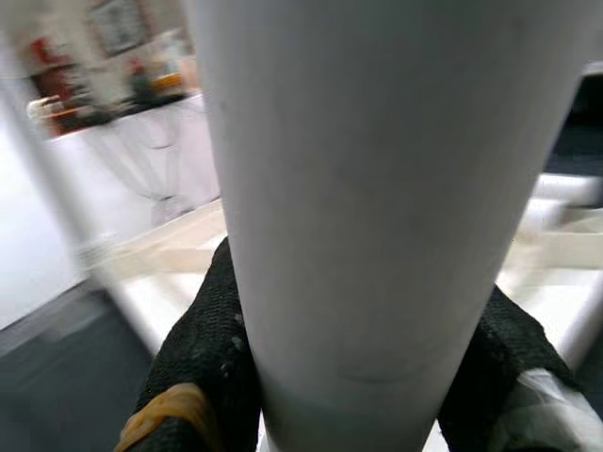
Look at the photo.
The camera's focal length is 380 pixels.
[request] Need depth of the leg at <377, 208> from the camera. Round it.
[reply] 0.04 meters
[request] At what distance from the camera does the point at <323, 48> appear? Round it.
[reply] 0.03 meters
[request] Which object has the greater depth, the point at <541, 258> or the point at <337, 24>?
[reply] the point at <541, 258>
[request] Does the point at <549, 265> sit beyond the 0.2 meters mark from the camera? Reply YES or NO.
[reply] YES
[request] what is distance of the point at <579, 329> to the camera
Round it.
[reply] 0.27 meters
[request] What's the depth of the point at <571, 320> in this frame? Round it.
[reply] 0.27 meters
